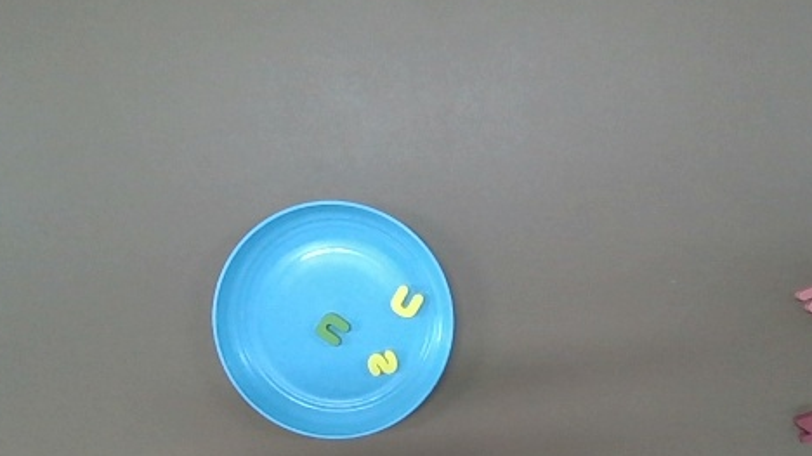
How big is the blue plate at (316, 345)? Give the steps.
True size ≈ 19.6 cm
Opposite edges: (214, 319), (453, 319)
Apparent size = 453 - 214 = 239 px
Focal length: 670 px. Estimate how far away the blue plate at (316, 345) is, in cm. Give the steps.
Depth = focal length × true size / apparent size = 670 × 19.6 / 239 = 54.9 cm
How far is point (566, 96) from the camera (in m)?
0.549
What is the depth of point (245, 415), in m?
0.587
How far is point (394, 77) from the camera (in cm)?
54.7
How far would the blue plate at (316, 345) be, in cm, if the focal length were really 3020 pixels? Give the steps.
Depth = focal length × true size / apparent size = 3020 × 19.6 / 239 = 247.7 cm
